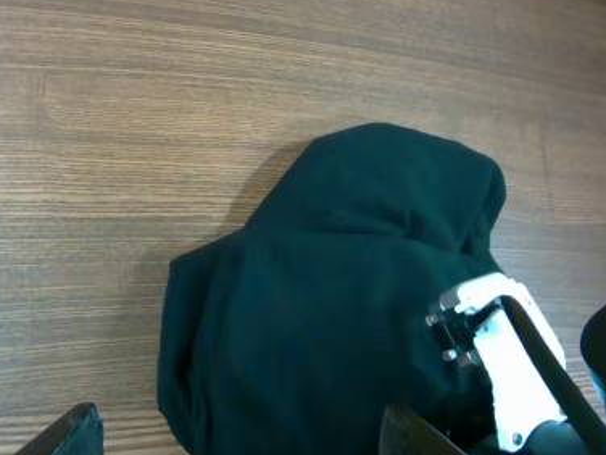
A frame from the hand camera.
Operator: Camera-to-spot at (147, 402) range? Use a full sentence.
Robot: The z-distance from the camera to the spot at (147, 402) is 31.4 cm.
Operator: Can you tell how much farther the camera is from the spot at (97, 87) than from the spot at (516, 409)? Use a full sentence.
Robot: The depth of the spot at (97, 87) exceeds that of the spot at (516, 409) by 10.9 cm.
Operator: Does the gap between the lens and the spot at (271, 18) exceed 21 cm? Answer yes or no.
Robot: Yes
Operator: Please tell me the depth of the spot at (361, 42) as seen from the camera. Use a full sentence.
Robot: The spot at (361, 42) has a depth from the camera of 46.5 cm.
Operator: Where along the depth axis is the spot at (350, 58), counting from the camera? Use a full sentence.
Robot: The spot at (350, 58) sits 45.4 cm from the camera.
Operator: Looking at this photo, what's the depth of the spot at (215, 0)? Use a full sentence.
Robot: The camera sees the spot at (215, 0) at a depth of 41.3 cm.
